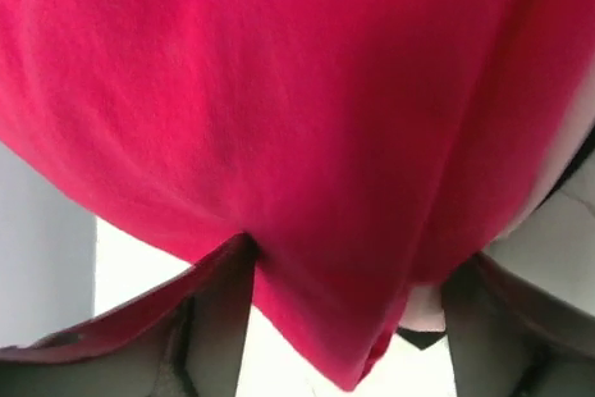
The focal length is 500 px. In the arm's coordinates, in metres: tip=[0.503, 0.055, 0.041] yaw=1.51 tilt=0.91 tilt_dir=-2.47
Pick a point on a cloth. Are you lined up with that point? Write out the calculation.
Cloth: at (332, 67)
Going straight down, the gripper lands at: (345, 244)
Error right in the image: about 0.028 m (measured parallel to the ground, though from here the point appears left of the landing spot)
Error up in the image: about 0.053 m
Image right, in the arm's axes = (cos(yaw), sin(yaw)) = (cos(1.51), sin(1.51)) = (0.061, 0.998)
Image up, in the arm's axes = (-sin(yaw), cos(yaw)) = (-0.998, 0.061)
Move = error right * image right + error up * image up = 0.028 * (0.061, 0.998) + 0.053 * (-0.998, 0.061) = (-0.051, 0.031) m
Target = tip + move = (0.503, 0.055) + (-0.051, 0.031) = (0.452, 0.086) m
Distance to move = sqrt((-0.051)^2 + 0.031^2) = 0.060 m
Lined up (within 0.02 m)? 0.060 >= 0.02, so no
